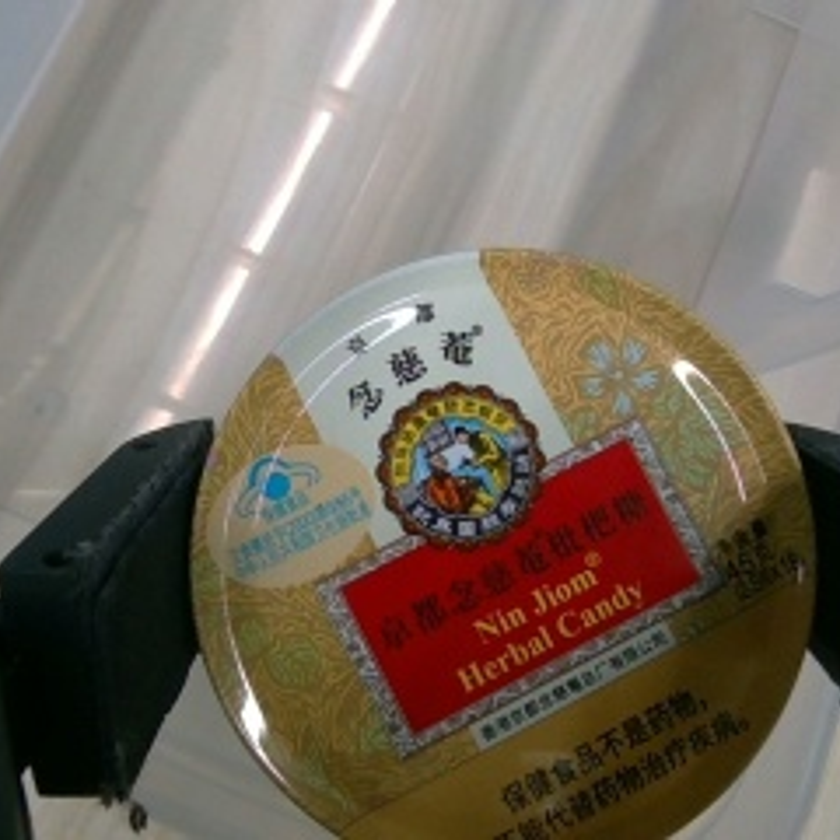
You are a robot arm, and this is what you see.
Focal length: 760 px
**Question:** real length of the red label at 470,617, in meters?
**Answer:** 0.034 m

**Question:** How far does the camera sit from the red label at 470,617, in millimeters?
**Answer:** 80 mm

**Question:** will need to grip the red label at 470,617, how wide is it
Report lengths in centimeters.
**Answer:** 1.4 cm

